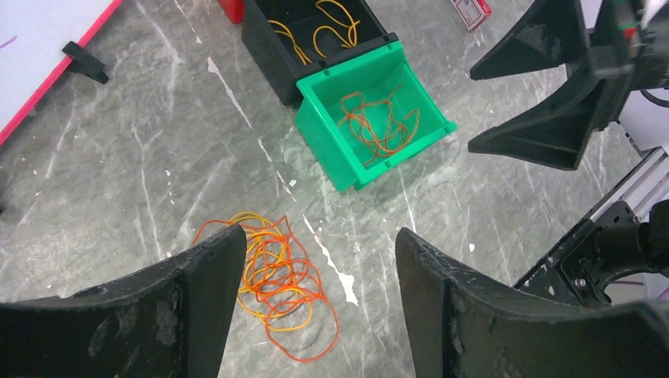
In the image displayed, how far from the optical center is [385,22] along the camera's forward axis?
49.4 cm

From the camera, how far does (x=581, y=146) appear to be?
0.238 m

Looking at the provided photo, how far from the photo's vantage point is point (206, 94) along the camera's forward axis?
379 millimetres

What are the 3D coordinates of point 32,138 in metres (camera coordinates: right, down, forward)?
(-0.280, -0.049, 0.314)

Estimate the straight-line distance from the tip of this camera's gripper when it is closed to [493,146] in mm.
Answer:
193

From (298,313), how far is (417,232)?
0.565 ft

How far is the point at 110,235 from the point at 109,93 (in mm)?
147

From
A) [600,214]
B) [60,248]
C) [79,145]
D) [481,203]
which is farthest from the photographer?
[600,214]

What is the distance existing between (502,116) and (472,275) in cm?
50.0

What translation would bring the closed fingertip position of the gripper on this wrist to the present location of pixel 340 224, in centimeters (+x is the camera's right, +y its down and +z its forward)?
(1.4, 2.0, 23.9)

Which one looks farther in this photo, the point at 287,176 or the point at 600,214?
the point at 600,214

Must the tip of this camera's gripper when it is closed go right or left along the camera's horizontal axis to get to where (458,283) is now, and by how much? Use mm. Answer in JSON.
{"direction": "right", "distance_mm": 37}

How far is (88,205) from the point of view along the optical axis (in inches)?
12.36

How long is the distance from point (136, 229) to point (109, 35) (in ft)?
0.703

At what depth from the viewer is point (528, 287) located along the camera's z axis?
44.9cm

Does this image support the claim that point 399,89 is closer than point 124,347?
No

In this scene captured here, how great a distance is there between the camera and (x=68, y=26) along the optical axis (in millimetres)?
305

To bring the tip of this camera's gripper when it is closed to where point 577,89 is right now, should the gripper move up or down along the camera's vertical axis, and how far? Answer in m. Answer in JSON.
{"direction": "up", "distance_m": 0.079}

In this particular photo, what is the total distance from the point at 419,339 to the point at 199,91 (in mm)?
359

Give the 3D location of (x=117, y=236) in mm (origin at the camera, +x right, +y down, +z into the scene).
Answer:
(-201, 42, 315)

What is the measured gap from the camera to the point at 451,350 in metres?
0.079

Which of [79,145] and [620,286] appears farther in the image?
[620,286]

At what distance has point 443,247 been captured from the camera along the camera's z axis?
0.424m

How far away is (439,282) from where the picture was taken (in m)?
0.088

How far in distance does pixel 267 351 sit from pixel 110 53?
348mm

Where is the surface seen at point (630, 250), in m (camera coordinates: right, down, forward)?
(0.393, 0.078, 0.445)

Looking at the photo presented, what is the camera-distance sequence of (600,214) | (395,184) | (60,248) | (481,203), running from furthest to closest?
(600,214)
(481,203)
(395,184)
(60,248)
